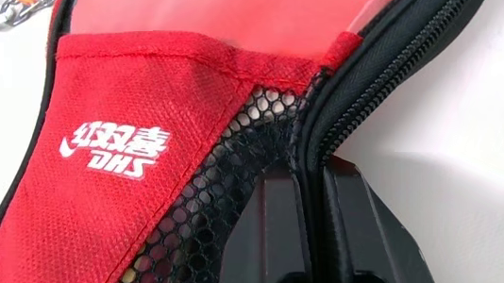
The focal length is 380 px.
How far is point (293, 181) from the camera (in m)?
0.078
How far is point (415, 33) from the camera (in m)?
0.085
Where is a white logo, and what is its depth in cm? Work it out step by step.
Location: (124, 148)
Edge pixels: (107, 172), (118, 124)
Apparent size = √((118 - 107)² + (172 - 124)²) = 49 px
Actual size ≈ 1.4 cm
Depth = focal length · actual size / apparent size = 380 · 1.4 / 49 = 10.9 cm
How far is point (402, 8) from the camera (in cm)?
8.5
